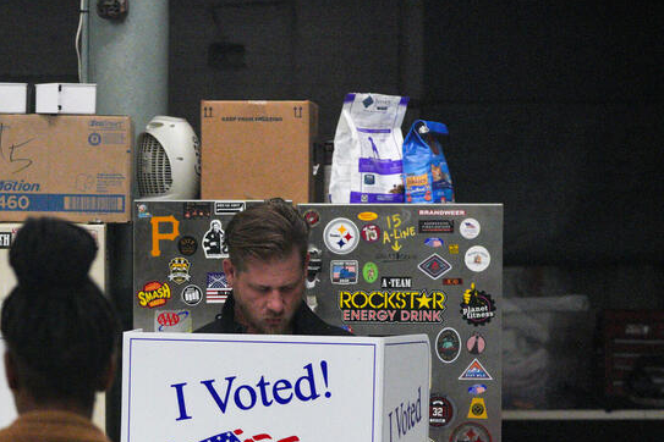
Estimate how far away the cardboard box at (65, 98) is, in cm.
1088.3
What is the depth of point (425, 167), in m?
11.883
